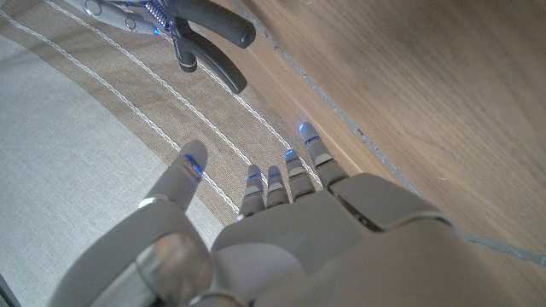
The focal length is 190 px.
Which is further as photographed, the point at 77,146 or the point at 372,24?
the point at 77,146

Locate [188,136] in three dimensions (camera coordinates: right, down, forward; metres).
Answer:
(-0.223, -0.055, 0.525)

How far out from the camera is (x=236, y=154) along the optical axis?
515 millimetres

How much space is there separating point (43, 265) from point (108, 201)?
218 mm

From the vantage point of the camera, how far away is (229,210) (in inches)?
19.62

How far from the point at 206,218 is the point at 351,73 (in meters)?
0.450

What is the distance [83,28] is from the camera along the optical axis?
568 mm

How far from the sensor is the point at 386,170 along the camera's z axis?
12.72 inches

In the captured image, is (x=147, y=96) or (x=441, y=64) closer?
(x=441, y=64)

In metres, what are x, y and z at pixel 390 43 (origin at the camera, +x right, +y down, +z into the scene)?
(0.097, -0.084, 0.152)

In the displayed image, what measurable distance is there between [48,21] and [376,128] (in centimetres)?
93.3

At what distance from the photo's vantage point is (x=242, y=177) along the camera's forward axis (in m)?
0.507

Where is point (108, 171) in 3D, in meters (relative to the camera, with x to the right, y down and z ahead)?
(-0.440, 0.033, 0.522)

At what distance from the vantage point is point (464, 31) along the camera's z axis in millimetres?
114

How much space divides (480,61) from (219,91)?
0.514 m

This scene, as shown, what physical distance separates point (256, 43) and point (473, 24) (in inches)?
10.43

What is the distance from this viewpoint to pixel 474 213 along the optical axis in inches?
9.47

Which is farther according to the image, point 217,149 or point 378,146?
point 217,149

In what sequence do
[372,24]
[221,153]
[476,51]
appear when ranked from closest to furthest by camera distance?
[476,51], [372,24], [221,153]

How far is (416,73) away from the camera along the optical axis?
0.155m

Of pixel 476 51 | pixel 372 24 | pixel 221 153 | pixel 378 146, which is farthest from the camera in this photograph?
pixel 221 153

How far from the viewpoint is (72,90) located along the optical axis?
0.552 meters

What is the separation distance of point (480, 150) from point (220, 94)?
0.517 metres
